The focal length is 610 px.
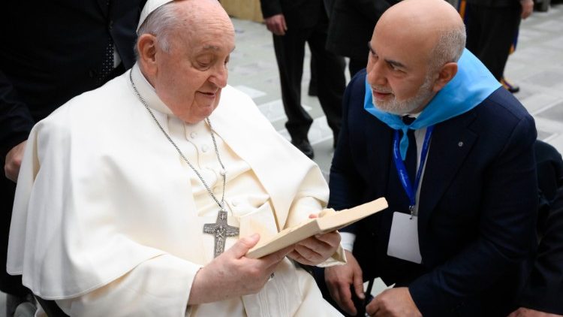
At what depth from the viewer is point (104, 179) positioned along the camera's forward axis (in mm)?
1830

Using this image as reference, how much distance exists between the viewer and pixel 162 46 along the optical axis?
1852 millimetres

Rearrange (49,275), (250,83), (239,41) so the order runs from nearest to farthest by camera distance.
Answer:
1. (49,275)
2. (250,83)
3. (239,41)

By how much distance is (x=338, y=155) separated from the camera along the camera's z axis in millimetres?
2570

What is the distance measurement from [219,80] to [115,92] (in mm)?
382

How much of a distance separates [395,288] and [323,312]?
0.38m

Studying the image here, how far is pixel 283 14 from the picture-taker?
488cm

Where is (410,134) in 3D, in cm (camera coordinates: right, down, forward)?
(48, -9, 227)

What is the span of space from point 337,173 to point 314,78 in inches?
150

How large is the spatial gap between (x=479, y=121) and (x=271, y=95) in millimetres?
4479

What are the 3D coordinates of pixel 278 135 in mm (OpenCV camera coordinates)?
(-13, -87, 2314)

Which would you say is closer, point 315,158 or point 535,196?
point 535,196

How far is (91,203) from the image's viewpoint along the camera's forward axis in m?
1.79

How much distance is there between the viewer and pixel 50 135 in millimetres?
1868

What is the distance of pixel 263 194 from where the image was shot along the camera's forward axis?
2.10 metres

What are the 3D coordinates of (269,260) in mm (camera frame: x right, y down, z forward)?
(-33, 289, 1736)

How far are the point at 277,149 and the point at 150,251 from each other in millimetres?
652

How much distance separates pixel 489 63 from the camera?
18.0ft

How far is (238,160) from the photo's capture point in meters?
2.14

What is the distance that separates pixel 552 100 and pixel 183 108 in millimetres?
5550

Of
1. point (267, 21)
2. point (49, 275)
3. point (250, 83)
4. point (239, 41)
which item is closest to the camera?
point (49, 275)

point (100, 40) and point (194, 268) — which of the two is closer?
point (194, 268)

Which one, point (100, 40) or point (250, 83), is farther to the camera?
point (250, 83)
